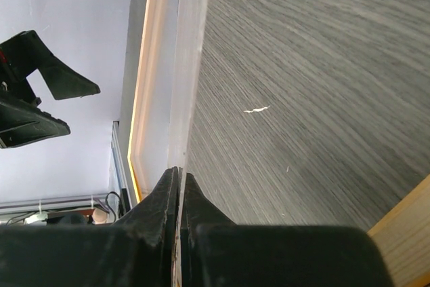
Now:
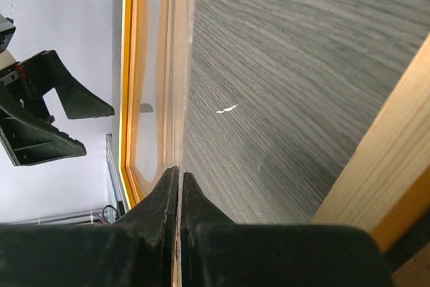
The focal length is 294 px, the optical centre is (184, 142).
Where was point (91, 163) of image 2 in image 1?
[94, 150]
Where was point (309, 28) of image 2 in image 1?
[359, 39]
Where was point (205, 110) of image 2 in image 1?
[231, 108]
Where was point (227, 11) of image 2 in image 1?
[266, 12]
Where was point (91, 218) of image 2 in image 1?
[92, 203]
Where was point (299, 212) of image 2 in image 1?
[329, 216]
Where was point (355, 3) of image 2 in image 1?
[414, 19]
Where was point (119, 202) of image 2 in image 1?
[123, 189]
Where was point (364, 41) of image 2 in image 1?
[421, 58]
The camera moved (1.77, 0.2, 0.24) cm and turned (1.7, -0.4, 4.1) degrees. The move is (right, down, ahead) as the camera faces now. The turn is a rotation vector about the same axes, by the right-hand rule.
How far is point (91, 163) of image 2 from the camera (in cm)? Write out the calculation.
Match in image 1: (94, 150)
Lens distortion: small
Without the rotation = (94, 150) rotated by (-1.7, 0.4, -4.1) degrees = (97, 165)
Disparity in x = 97 - 91 = 6 px, too small to triangulate
Estimated depth ≈ 80.4 cm
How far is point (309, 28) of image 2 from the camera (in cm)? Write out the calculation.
Match in image 1: (359, 39)
Lens distortion: small
Without the rotation = (359, 39) rotated by (-1.7, 0.4, -4.1) degrees = (352, 36)
Disparity in x = 352 - 309 = 43 px
Pixels from centre = 352 - 184 = 168 px
Depth = (focal length · move right - pixels from centre · move ahead) / disparity = (294 · 1.77 - 168 · 0.24) / 43 = (520.38 - 40.32) / 43 = 480.06 / 43 = 11.2 cm
